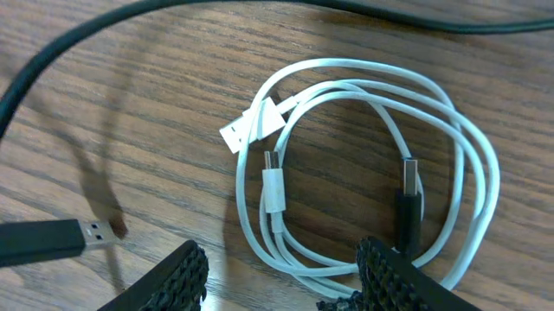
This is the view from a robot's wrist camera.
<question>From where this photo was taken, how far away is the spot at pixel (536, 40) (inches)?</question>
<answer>I'd say 4.7in.</answer>
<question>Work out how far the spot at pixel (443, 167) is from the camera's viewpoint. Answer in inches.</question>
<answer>About 4.5in.</answer>
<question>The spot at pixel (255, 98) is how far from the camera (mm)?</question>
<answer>121mm.</answer>
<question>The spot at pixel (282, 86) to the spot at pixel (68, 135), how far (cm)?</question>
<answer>I get 10.0cm.</answer>
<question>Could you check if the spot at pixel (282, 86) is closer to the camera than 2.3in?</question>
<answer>nope</answer>
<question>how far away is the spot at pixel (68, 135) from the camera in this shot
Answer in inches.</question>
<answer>The camera is 5.0in from the spot at pixel (68, 135).</answer>
